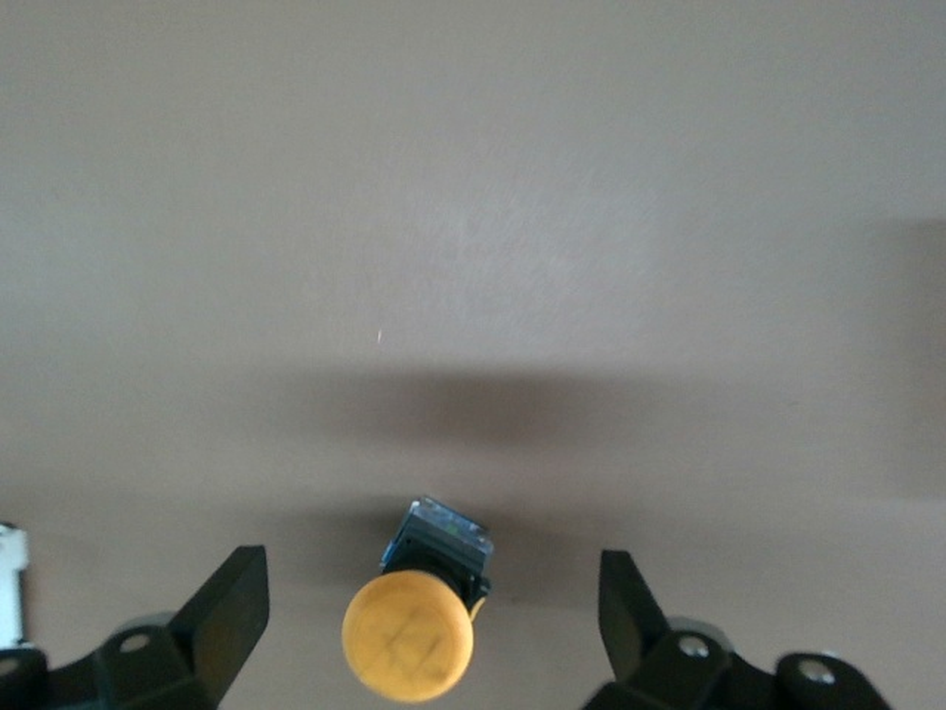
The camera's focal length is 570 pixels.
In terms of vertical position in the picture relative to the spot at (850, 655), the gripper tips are further up.
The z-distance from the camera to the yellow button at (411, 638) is 6.2 inches.
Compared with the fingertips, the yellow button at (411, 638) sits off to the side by 0.3 inches left.
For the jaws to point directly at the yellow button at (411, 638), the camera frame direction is down.
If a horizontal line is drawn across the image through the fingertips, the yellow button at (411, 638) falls below it.
